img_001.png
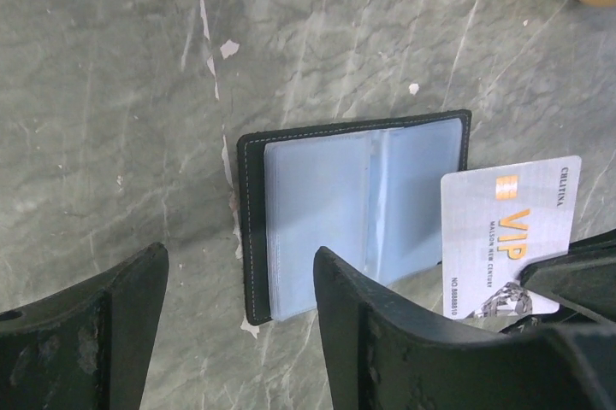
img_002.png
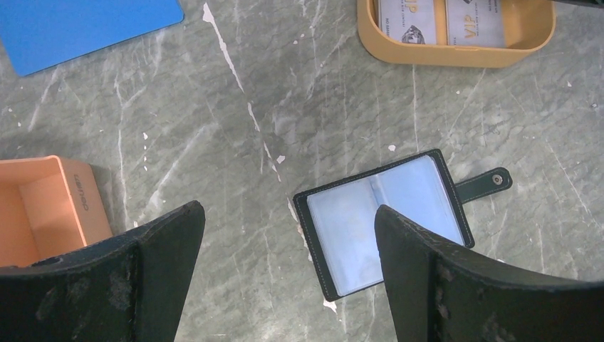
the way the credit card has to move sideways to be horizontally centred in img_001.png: left.
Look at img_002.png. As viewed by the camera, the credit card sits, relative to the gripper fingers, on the right.
